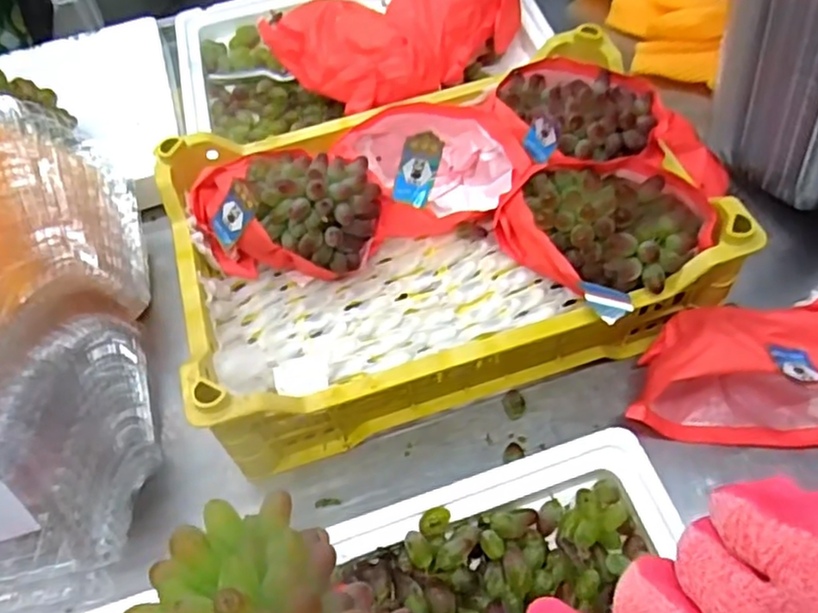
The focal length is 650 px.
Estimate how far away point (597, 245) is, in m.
0.530
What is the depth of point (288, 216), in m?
0.560
